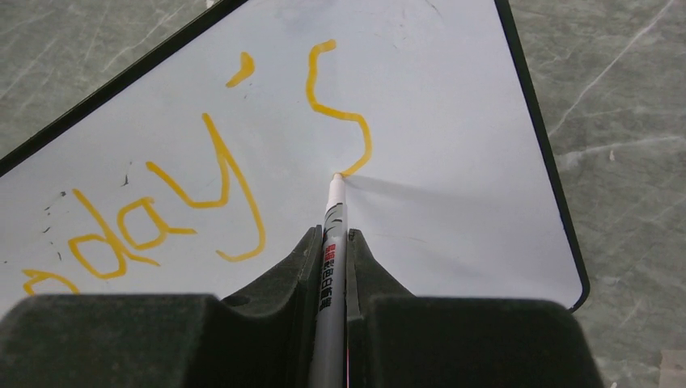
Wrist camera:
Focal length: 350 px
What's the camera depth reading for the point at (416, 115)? 0.169 meters
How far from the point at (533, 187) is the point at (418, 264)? 0.083 meters
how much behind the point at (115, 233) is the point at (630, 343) 0.090 meters
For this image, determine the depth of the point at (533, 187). 0.203 meters
